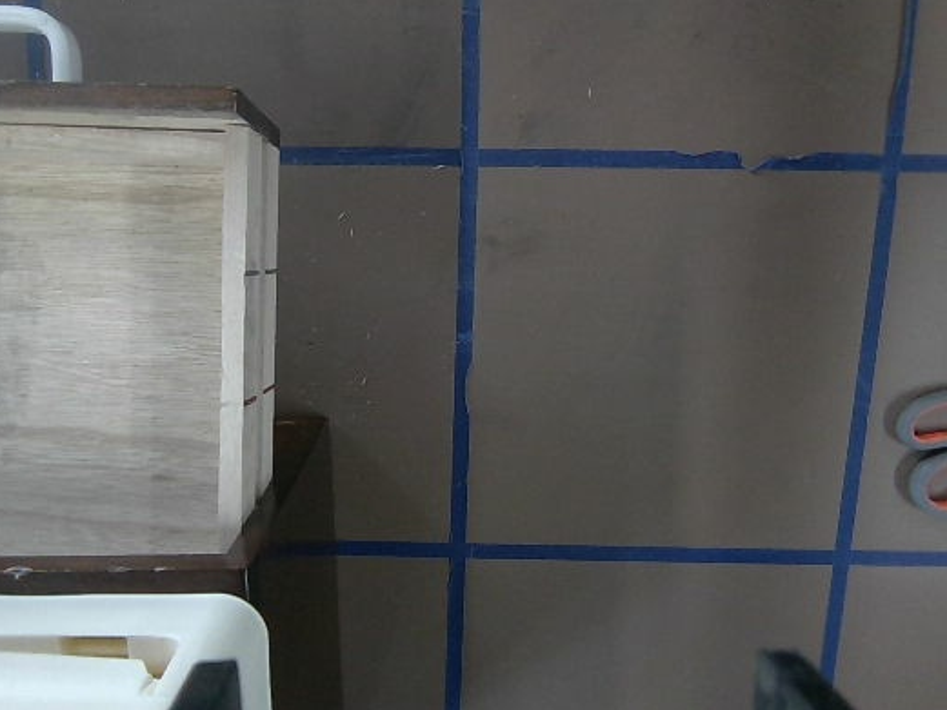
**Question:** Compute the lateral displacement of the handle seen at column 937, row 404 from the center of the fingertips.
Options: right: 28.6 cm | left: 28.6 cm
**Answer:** right: 28.6 cm

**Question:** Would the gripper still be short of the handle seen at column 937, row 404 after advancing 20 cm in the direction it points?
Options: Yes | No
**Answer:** Yes

